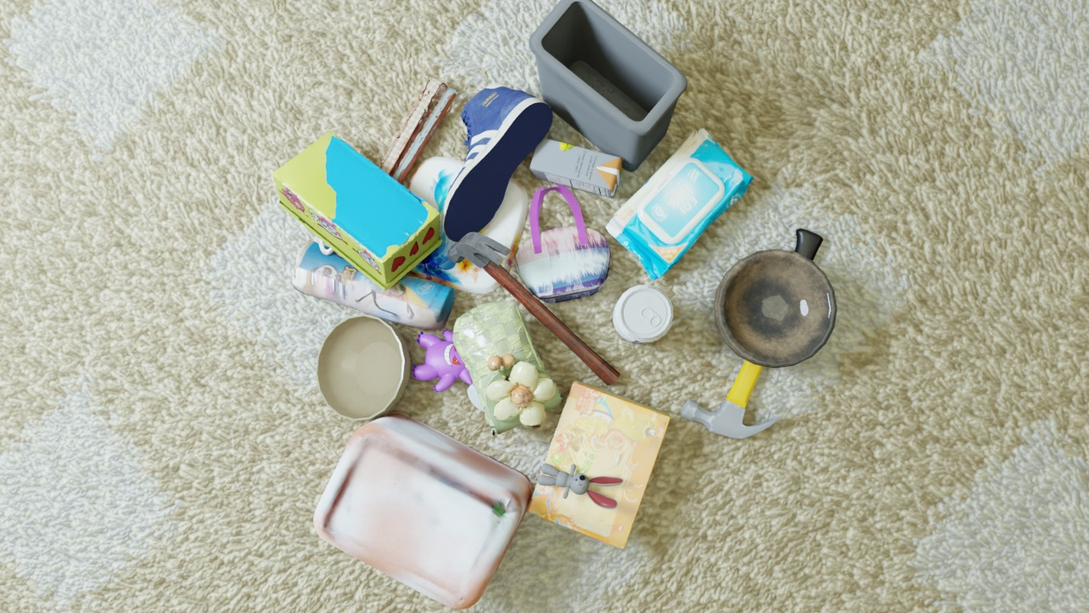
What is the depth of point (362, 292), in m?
1.104
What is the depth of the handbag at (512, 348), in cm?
107.2
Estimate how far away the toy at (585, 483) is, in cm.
105.0
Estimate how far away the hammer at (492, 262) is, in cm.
110.5
